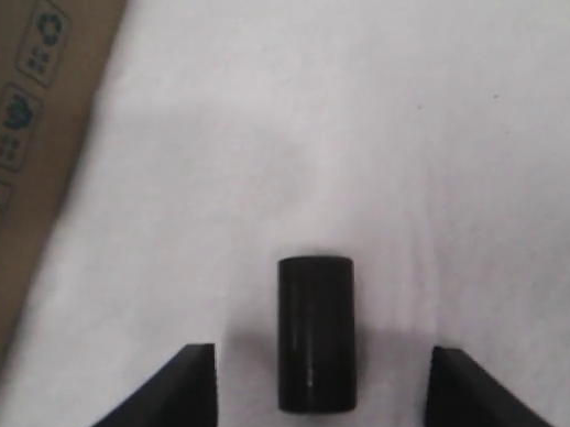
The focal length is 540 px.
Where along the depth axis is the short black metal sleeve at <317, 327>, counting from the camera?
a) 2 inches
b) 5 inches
b)
